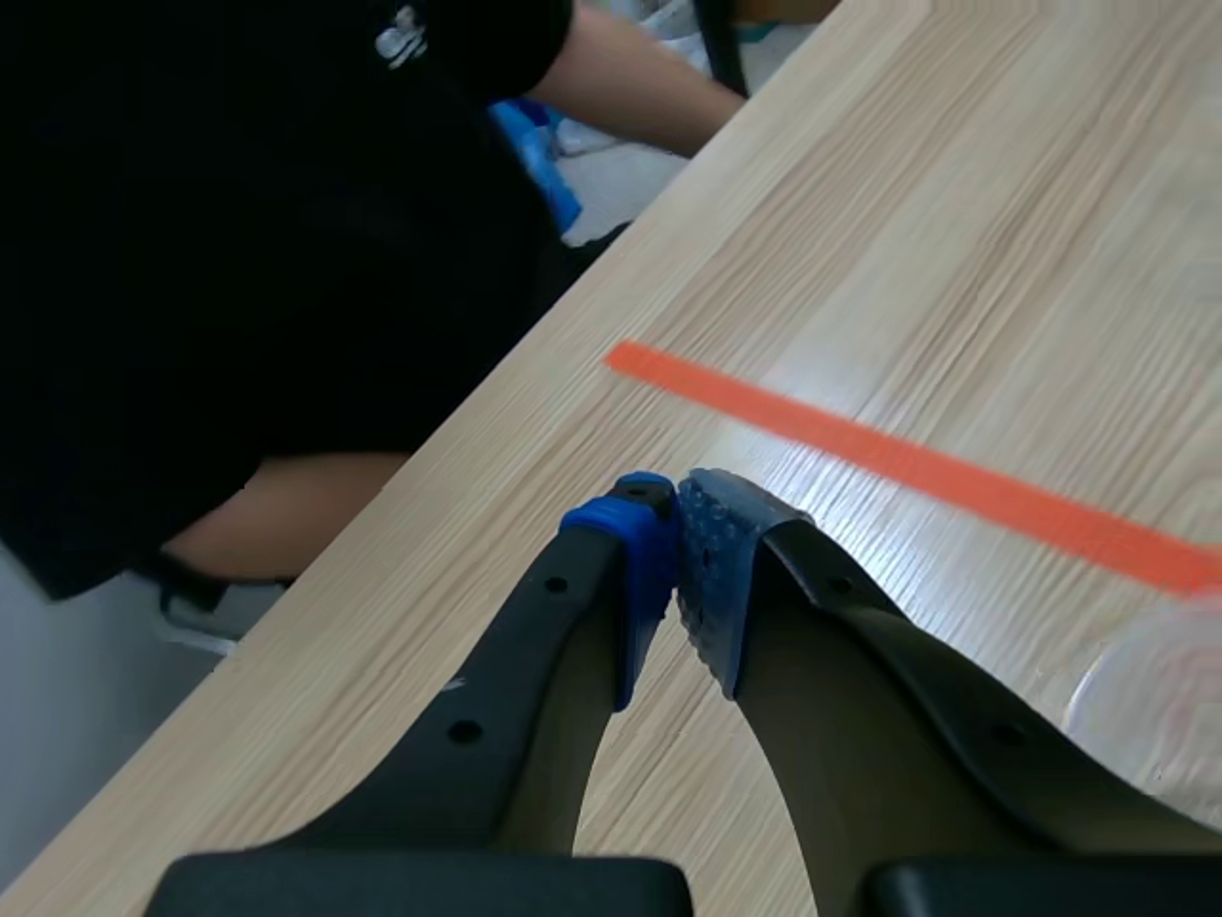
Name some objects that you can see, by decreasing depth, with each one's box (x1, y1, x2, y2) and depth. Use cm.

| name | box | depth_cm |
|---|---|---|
| orange tape strip | [605, 342, 1222, 594] | 24.8 |
| clear plastic cup | [1065, 594, 1222, 829] | 21.9 |

